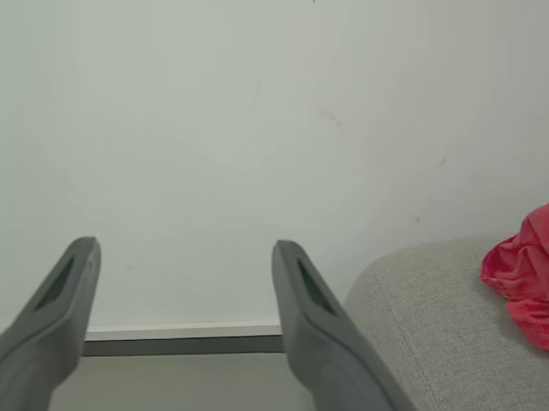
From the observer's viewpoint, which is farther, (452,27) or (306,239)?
(306,239)

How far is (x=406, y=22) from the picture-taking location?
0.622 meters

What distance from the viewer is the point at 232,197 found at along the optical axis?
2.310ft

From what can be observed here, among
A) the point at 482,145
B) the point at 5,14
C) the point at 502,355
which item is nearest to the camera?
the point at 502,355

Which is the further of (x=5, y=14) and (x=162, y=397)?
(x=162, y=397)

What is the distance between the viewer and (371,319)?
434 millimetres

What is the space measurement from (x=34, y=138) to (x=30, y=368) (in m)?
0.684

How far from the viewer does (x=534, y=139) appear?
2.278ft

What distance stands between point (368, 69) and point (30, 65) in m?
0.489

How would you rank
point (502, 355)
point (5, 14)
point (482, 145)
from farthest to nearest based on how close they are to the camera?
point (482, 145)
point (5, 14)
point (502, 355)

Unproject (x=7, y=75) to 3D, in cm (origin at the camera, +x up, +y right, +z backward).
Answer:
(20.0, -40.3, -60.8)

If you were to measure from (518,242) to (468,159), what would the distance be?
0.351m

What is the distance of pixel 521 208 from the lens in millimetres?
737

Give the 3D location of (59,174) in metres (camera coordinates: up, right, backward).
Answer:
(0.052, -0.351, -0.670)

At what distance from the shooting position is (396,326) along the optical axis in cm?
40.1

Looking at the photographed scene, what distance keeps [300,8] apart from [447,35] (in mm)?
198

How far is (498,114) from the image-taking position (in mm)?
678

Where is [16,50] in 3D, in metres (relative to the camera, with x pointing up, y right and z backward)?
(0.232, -0.379, -0.596)

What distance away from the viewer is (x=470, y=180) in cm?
71.4

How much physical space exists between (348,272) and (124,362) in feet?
1.492

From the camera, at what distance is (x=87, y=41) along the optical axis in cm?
59.9

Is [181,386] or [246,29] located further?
[181,386]

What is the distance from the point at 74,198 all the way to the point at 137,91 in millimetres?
213
